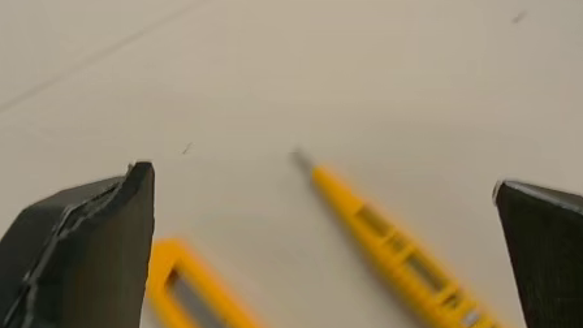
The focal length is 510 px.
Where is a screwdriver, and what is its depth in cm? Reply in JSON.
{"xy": [461, 324], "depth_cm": 17.5}
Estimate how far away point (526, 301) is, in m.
0.089
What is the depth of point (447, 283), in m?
0.186
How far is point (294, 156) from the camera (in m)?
0.247
